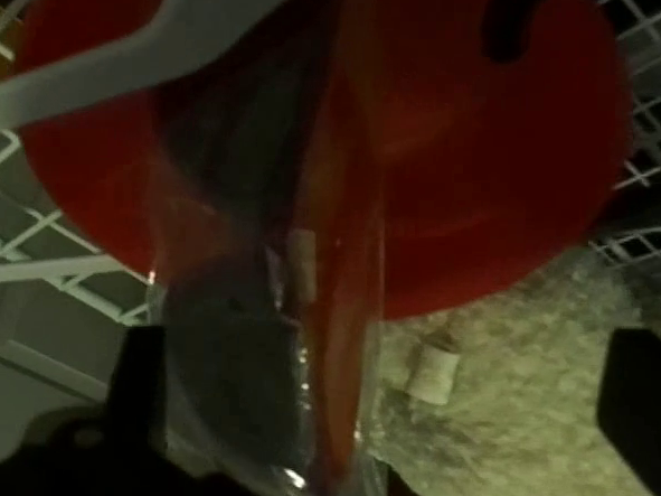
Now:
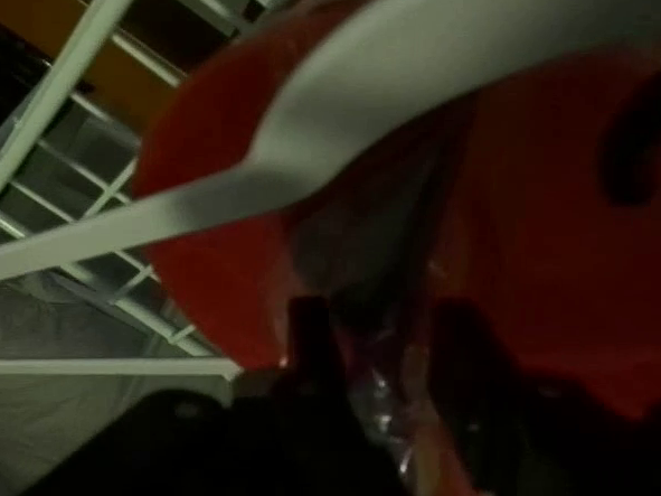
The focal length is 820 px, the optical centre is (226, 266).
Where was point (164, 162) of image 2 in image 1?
[45, 35]
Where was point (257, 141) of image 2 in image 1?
[165, 4]
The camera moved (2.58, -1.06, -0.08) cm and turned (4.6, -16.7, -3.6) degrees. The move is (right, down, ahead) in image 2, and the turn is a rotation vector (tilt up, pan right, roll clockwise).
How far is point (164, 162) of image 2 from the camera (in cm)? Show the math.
Match in image 1: (45, 35)
Lens distortion: small
Without the rotation = (45, 35) rotated by (-4.6, 16.7, 3.6) degrees = (300, 105)
Disparity in x = 300 - 164 = 136 px
Pixels from centre = 300 - 226 = 74 px
Depth = (focal length × move right - pixels from centre × move ahead) / disparity = (820 × 2.58 - 74 × (-0.08)) / 136 = (2115.6 - (-5.92)) / 136 = 2121.52 / 136 = 15.6 cm
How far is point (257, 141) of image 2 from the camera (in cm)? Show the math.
Match in image 1: (165, 4)
Lens distortion: small
Without the rotation = (165, 4) rotated by (-4.6, 16.7, 3.6) degrees = (420, 74)
Disparity in x = 420 - 257 = 163 px
Pixels from centre = 420 - 226 = 194 px
Depth = (focal length × move right - pixels from centre × move ahead) / disparity = (820 × 2.58 - 194 × (-0.08)) / 163 = (2115.6 - (-15.52)) / 163 = 2131.12 / 163 = 13.1 cm
